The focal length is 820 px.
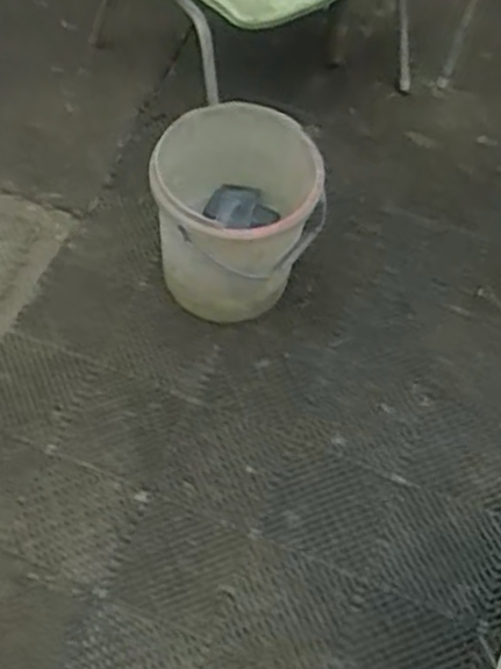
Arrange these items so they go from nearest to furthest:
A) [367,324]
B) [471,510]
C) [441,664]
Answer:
[441,664], [471,510], [367,324]

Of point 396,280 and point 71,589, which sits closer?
point 71,589

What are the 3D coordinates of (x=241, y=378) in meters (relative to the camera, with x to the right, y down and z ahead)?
(-0.020, 0.086, 1.592)

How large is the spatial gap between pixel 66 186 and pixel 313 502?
885 mm

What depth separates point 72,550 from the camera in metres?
1.396

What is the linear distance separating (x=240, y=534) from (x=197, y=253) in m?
0.498

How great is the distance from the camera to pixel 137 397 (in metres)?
1.564

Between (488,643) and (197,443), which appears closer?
(488,643)

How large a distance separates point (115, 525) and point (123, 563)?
0.235ft

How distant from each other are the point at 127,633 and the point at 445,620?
529 mm

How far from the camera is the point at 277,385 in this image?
1.589 m

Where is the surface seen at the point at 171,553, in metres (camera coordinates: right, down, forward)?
(-0.137, 0.381, 1.407)

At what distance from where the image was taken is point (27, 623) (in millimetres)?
1321

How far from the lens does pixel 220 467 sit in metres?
1.500

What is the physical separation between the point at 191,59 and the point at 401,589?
1.252 meters

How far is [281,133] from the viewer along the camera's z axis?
154.0 cm

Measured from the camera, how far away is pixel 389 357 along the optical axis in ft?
5.405

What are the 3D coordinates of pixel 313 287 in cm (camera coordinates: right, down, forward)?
(12.4, -9.2, 171.2)

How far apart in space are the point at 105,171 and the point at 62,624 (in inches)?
39.24

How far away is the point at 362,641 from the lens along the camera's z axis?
1.355 metres

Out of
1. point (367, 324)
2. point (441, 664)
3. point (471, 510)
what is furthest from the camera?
point (367, 324)

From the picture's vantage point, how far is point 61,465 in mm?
1464
